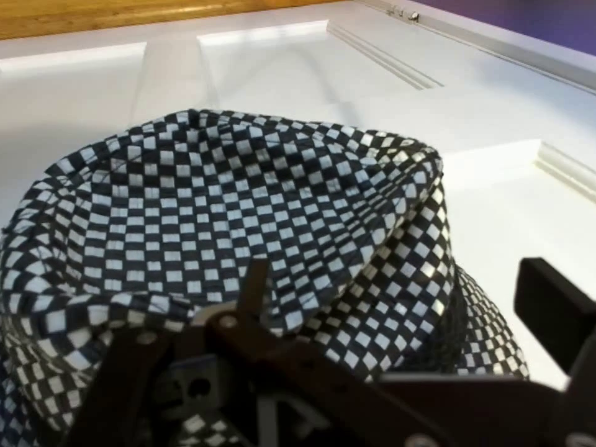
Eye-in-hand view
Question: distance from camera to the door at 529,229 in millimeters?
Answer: 368 millimetres

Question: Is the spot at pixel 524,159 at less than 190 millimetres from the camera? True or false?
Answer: False

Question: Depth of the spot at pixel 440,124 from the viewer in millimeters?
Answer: 492 millimetres

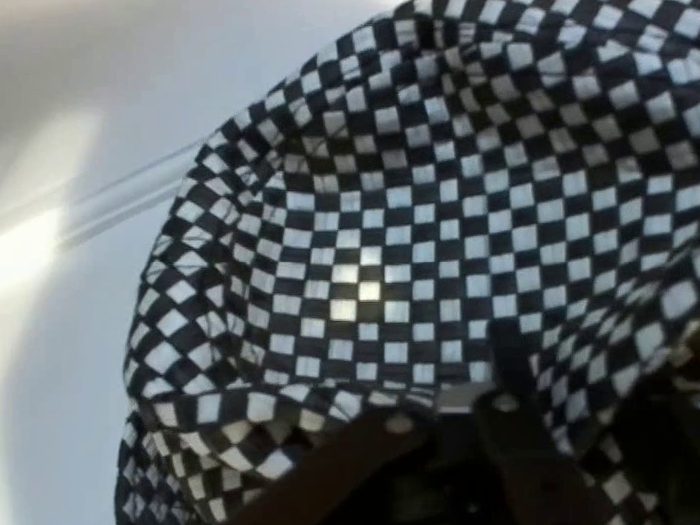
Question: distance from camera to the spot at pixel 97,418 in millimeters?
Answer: 321 millimetres

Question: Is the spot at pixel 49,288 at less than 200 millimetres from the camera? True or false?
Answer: False

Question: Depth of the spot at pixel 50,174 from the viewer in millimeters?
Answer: 471 millimetres

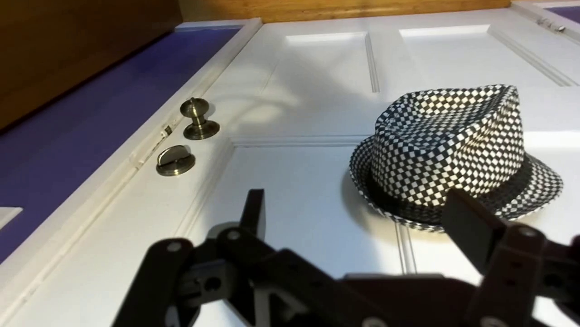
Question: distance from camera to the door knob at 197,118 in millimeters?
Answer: 616 millimetres

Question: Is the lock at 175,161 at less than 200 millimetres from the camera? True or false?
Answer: False

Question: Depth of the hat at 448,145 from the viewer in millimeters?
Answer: 359 millimetres

